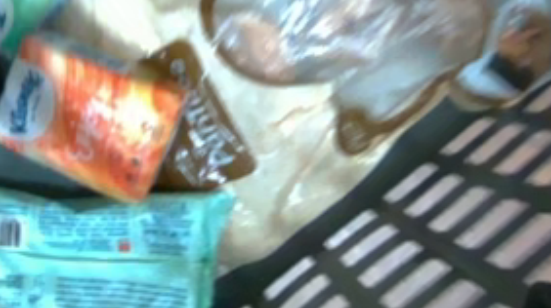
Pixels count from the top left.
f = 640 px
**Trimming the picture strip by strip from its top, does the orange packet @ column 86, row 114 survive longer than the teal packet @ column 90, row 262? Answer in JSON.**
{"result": "no"}

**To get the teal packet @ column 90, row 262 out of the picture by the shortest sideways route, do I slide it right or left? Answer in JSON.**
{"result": "left"}

